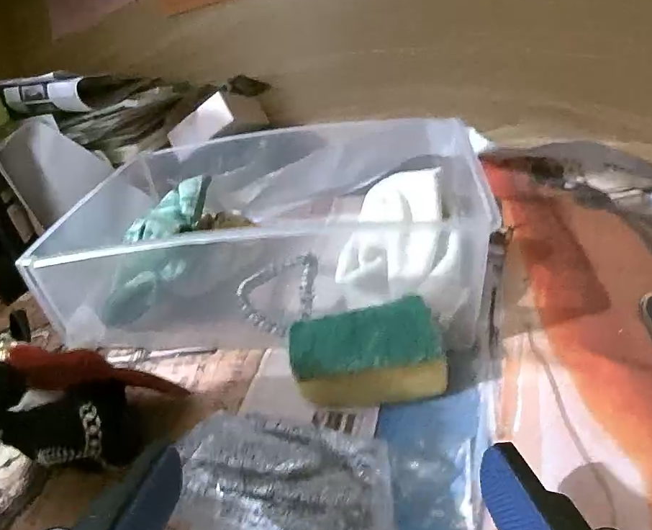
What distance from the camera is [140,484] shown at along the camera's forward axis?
3.18 inches

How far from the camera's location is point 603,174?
1.156 feet

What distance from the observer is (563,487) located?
129 millimetres

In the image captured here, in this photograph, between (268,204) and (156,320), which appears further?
(268,204)

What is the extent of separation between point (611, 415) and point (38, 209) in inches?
18.39

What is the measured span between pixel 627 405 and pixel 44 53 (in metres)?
0.683

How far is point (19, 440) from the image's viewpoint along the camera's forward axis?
143 mm

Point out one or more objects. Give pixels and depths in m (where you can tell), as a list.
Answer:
- green sponge [367, 346]: 0.178 m
- clear bin [261, 246]

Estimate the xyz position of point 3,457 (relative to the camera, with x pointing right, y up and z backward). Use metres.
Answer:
(-0.186, -0.101, -0.186)

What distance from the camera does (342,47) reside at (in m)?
0.381

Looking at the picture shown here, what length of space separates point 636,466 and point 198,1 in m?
0.499

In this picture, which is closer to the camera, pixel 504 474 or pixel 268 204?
pixel 504 474

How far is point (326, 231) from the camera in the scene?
0.599 ft

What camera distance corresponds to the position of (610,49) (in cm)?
29.3

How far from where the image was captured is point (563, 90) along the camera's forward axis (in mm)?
332

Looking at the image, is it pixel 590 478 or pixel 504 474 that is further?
pixel 590 478

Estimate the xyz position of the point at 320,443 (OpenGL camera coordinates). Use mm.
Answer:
(-2, -58, -138)

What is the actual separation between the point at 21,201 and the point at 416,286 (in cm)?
36.8
